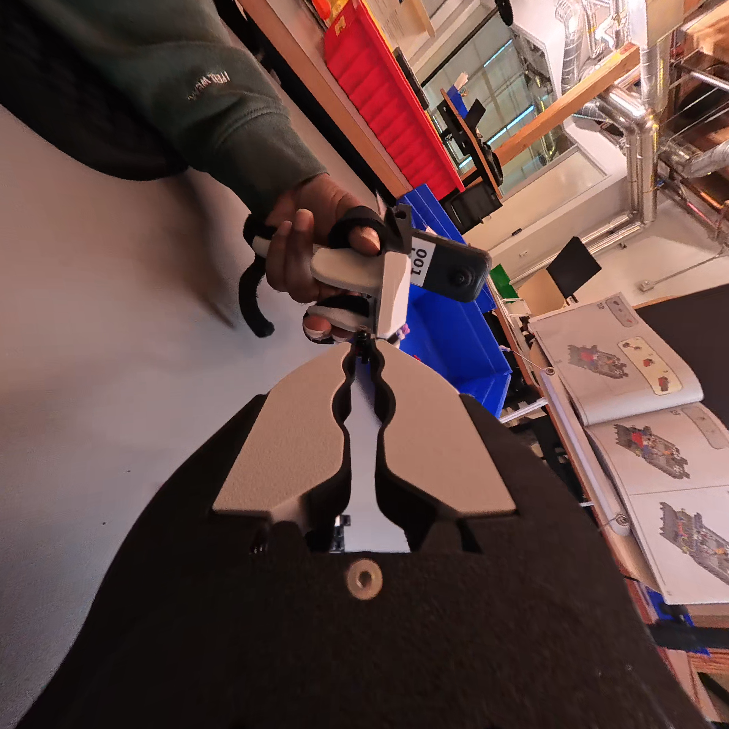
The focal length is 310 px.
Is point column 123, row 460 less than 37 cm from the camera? yep
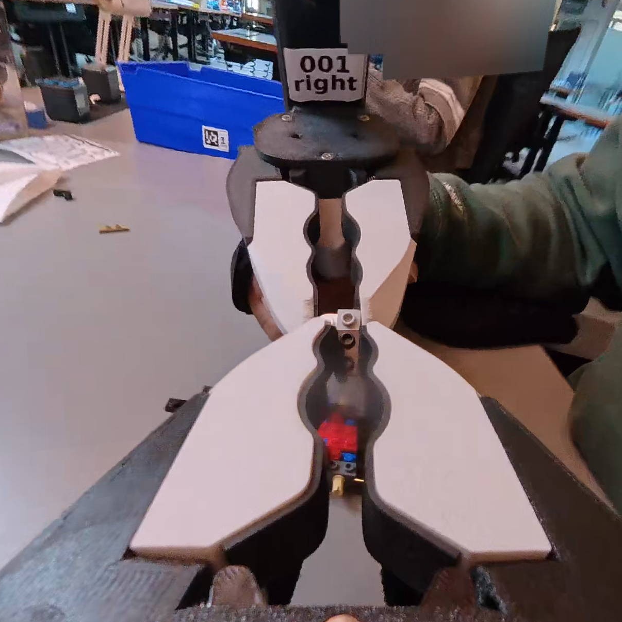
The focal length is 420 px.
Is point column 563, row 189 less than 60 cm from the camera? yep
